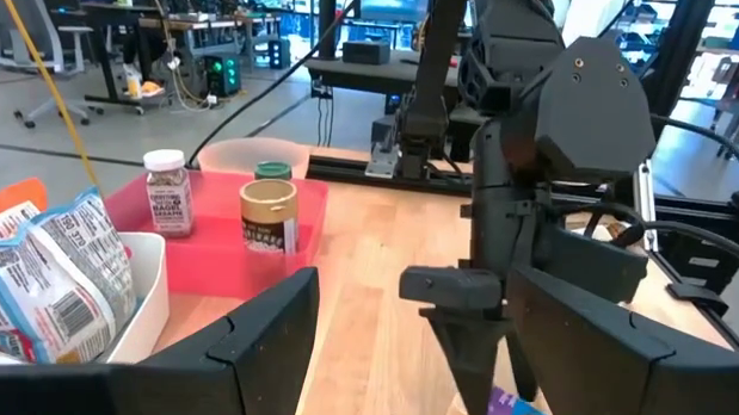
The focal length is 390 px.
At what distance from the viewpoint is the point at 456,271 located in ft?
0.745

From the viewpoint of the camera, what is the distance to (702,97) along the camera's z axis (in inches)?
152.59

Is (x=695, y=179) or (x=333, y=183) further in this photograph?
(x=695, y=179)

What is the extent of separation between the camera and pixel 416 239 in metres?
0.553

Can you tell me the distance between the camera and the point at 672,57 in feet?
1.791

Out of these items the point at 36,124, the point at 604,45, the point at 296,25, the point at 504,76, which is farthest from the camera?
the point at 296,25

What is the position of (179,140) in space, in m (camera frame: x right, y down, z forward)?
(-1.587, -0.563, 3.241)

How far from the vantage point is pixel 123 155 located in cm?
286.6

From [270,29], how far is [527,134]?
19.010ft

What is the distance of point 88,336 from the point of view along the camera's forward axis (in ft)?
0.980

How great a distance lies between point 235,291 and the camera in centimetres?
41.0

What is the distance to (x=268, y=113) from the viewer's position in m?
4.033

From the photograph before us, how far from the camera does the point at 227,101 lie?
4.368m

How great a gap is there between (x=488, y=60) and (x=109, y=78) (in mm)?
4410

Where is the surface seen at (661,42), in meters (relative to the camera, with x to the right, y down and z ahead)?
(0.424, -0.239, 0.550)

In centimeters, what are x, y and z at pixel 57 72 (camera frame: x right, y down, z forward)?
(-265.0, -115.2, 329.5)

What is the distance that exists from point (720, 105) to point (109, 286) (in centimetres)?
507.8

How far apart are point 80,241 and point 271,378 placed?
31.6 centimetres

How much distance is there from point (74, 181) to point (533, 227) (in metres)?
2.941

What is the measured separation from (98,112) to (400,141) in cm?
414.1

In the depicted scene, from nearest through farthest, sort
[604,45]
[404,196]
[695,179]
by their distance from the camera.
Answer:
[604,45], [404,196], [695,179]

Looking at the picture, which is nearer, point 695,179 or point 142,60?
point 695,179

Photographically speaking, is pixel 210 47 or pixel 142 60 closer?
pixel 142 60
